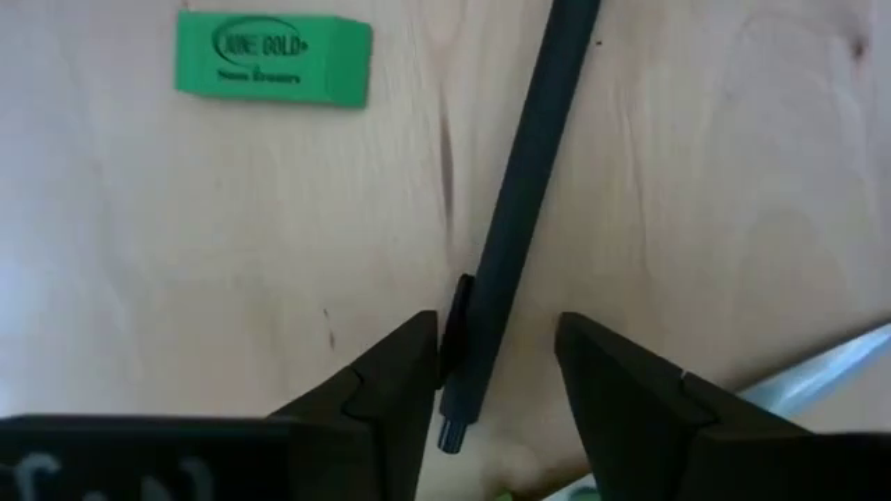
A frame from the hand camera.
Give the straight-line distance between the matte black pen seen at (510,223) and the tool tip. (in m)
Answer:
0.028 meters
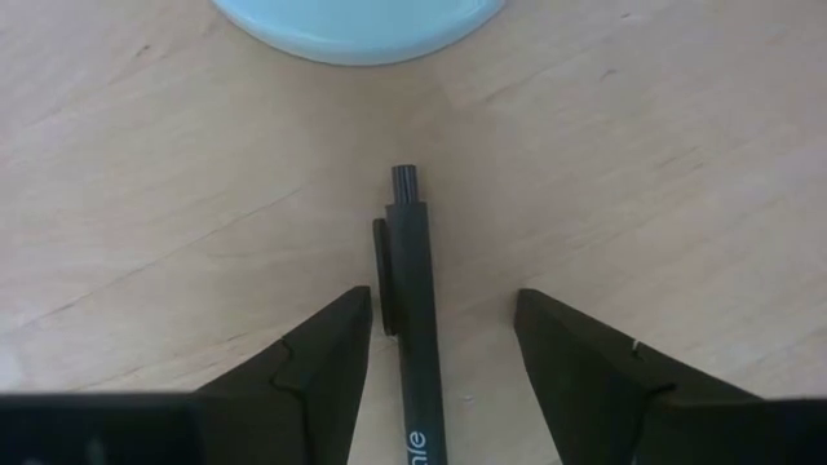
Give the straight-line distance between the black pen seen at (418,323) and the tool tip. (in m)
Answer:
0.012 meters
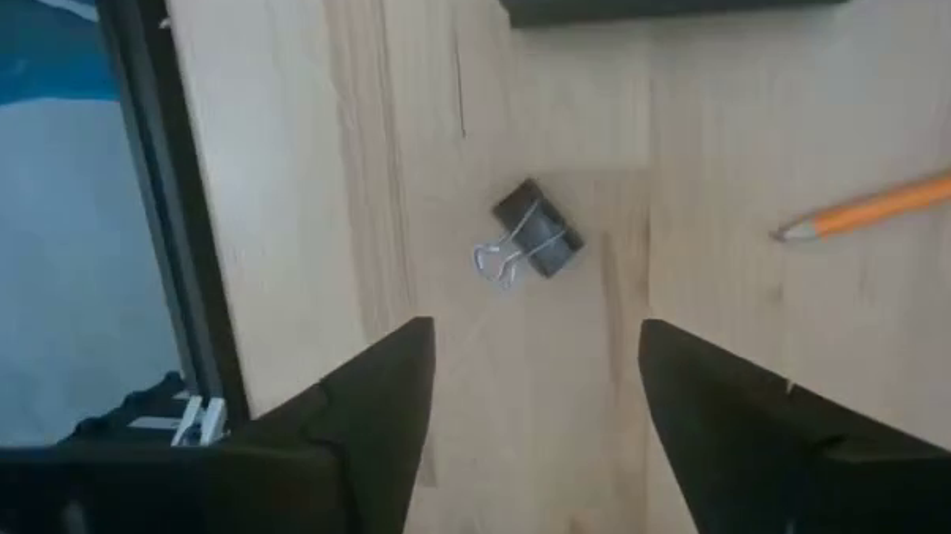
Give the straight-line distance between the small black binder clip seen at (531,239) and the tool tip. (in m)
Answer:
0.081 meters
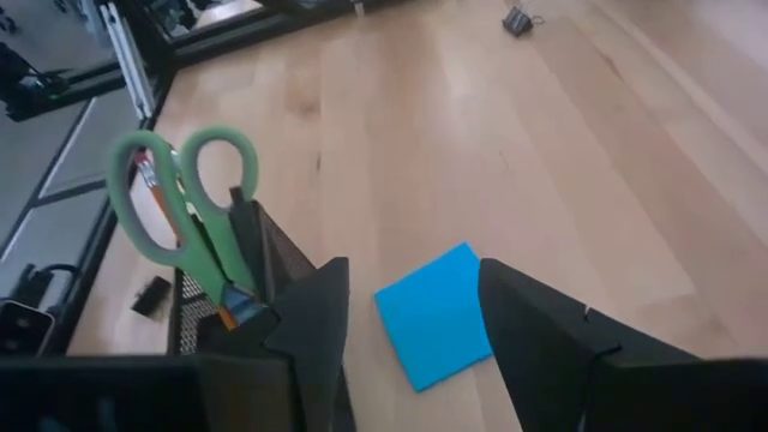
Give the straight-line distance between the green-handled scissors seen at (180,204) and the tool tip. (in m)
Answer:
0.156 meters
